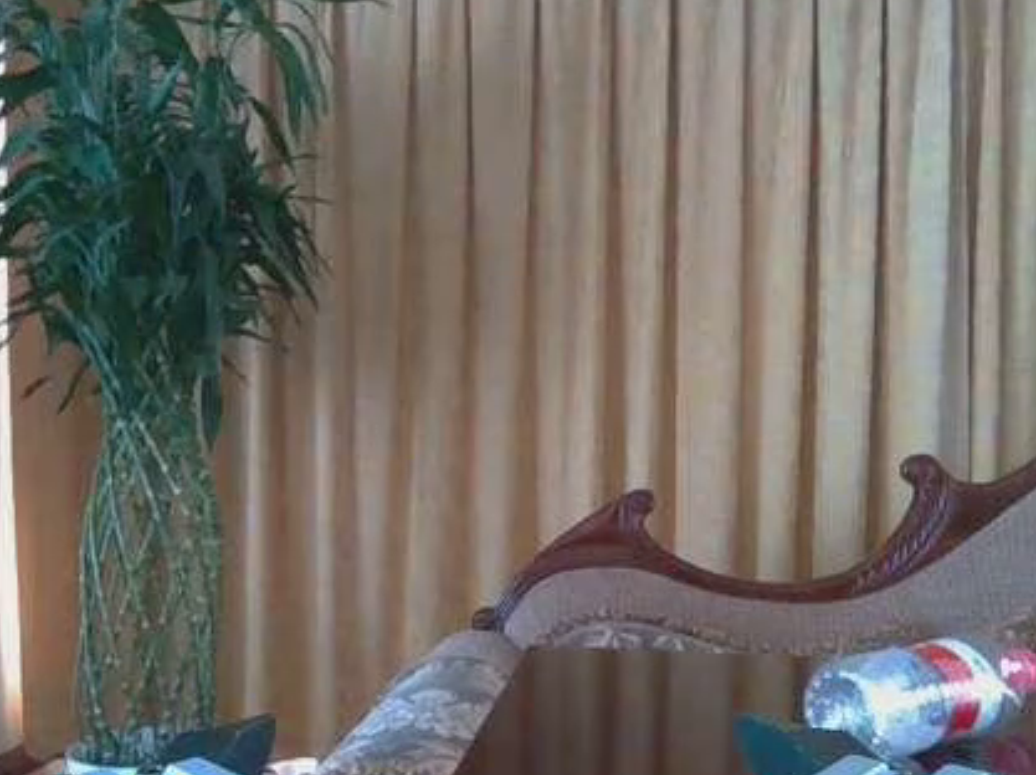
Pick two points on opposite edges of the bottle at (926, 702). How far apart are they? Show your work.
True size ~ 5.9 cm
Opposite edges: (915, 645), (935, 744)
Size in pixels = sqrt((935 - 915)**2 + (744 - 645)**2) = 101 px
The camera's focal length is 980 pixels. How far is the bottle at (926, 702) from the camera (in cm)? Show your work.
Depth = focal length * true size / size in pixels = 980 * 5.9 / 101 = 57.2 cm
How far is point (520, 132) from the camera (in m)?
2.549
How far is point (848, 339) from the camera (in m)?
2.404
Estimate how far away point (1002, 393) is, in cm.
239.2
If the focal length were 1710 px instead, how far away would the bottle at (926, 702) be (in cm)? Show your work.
Depth = focal length * true size / size in pixels = 1710 * 5.9 / 101 = 99.9 cm
